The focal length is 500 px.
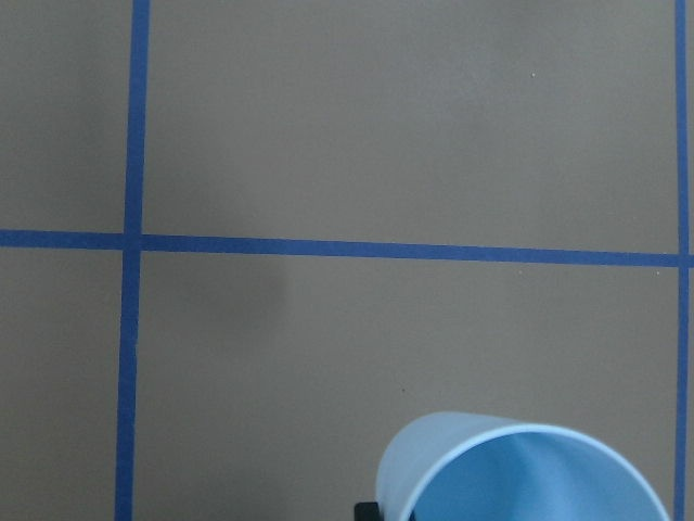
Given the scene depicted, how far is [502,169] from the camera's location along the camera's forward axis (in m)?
0.359

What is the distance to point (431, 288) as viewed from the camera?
34.8cm

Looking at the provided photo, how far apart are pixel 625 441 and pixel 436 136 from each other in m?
0.270

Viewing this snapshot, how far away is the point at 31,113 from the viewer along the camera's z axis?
29.5cm

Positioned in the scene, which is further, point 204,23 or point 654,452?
point 654,452

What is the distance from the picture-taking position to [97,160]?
303mm

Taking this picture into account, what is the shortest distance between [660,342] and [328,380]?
26.1cm

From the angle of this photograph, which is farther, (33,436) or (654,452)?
(654,452)

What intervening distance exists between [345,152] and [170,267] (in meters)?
0.134

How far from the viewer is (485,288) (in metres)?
0.356

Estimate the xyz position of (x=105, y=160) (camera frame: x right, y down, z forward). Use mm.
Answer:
(-146, -62, 304)

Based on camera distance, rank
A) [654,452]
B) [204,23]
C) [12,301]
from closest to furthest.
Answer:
1. [12,301]
2. [204,23]
3. [654,452]

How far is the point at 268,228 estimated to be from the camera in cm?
32.4

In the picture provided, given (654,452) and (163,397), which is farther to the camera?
(654,452)

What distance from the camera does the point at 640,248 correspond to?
383mm

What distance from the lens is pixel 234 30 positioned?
0.320 metres

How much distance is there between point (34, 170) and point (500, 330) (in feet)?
1.040

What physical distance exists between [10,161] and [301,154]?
0.562 ft

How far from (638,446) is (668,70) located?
292 mm

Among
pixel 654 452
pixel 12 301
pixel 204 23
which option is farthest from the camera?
pixel 654 452

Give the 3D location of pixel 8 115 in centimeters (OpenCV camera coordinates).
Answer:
(-19.8, -8.6, 29.2)

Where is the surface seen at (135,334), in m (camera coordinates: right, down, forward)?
(-0.129, 0.044, 0.307)

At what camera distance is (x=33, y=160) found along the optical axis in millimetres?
295
